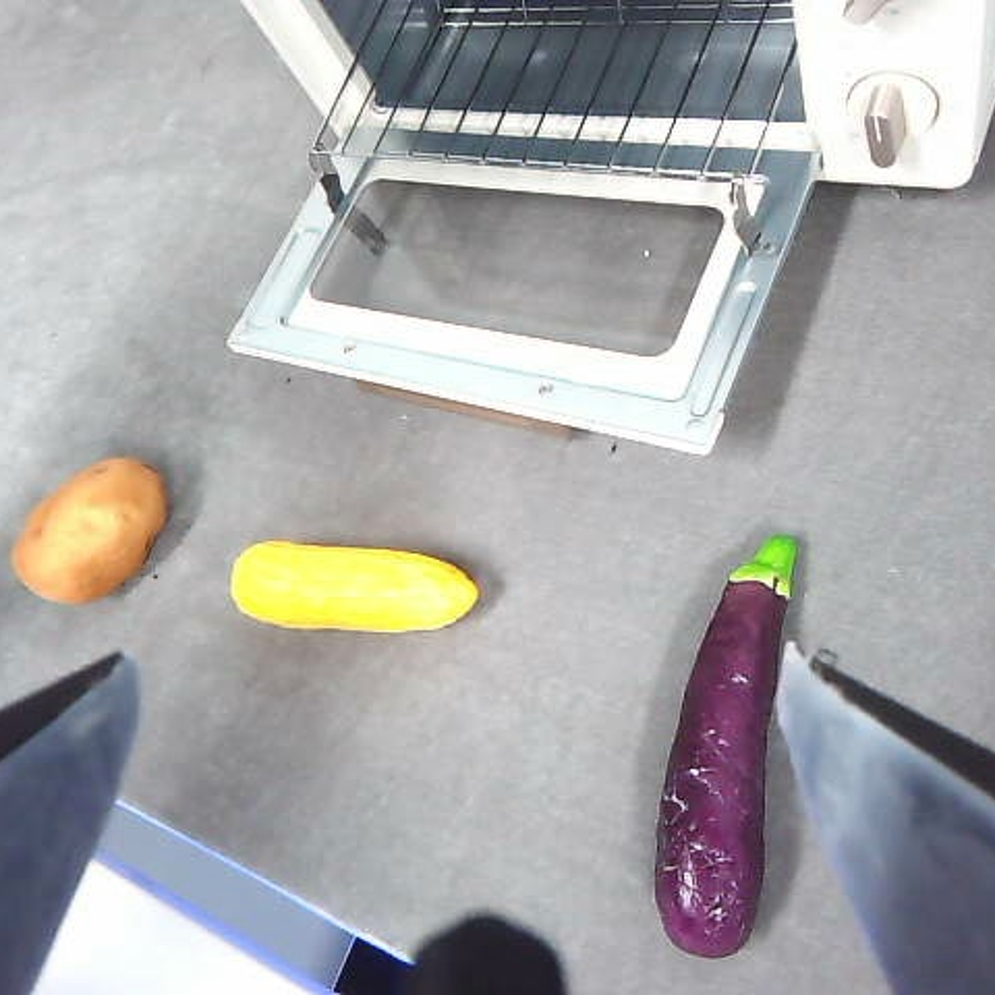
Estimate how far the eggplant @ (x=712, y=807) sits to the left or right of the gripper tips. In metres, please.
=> Maybe 0.089 m to the right.
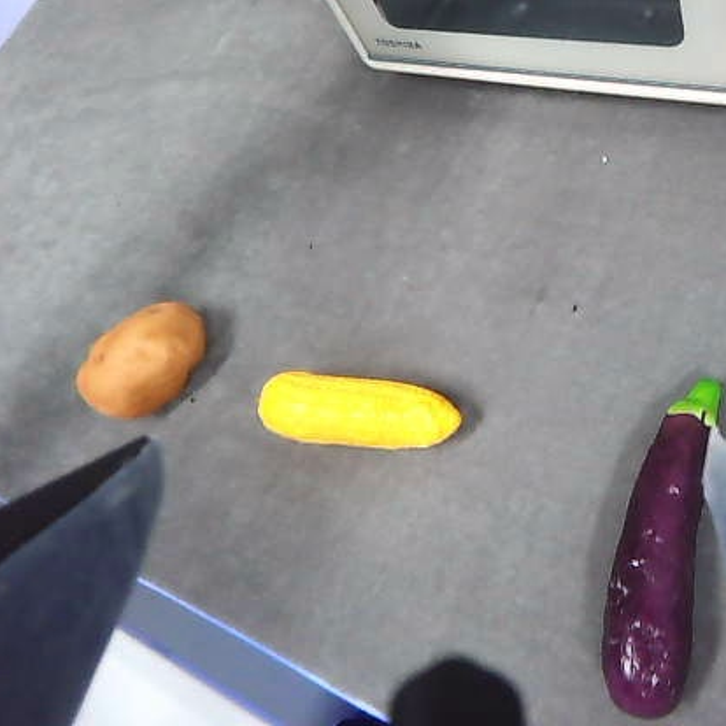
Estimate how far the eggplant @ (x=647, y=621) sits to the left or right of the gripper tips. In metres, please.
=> Maybe 0.091 m to the right.
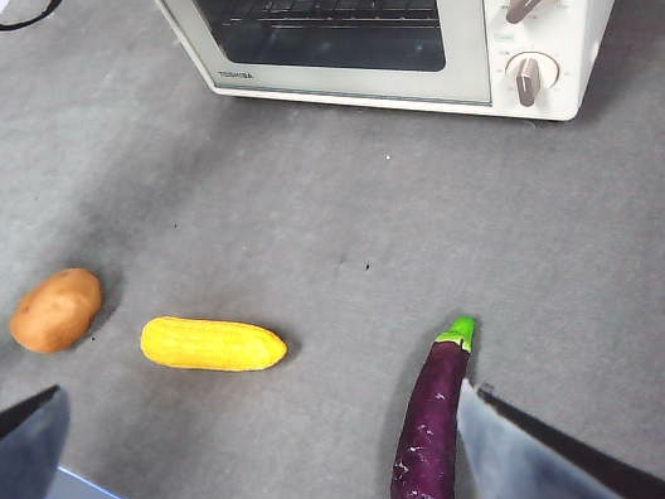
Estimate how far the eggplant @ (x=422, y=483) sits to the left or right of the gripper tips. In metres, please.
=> Maybe 0.094 m to the right.
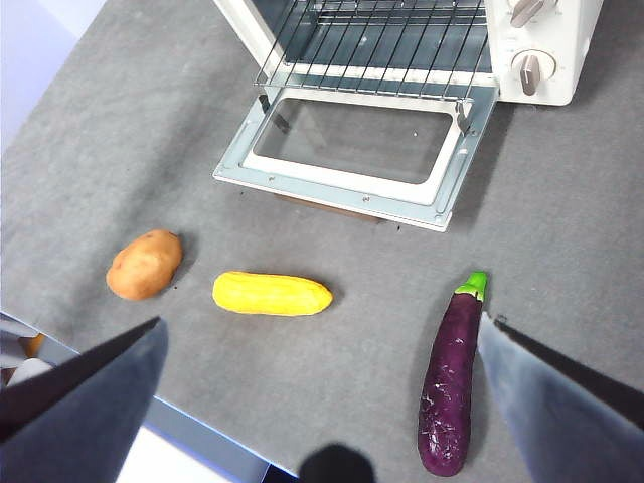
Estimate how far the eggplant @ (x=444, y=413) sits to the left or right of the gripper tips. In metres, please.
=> Maybe 0.087 m to the right.
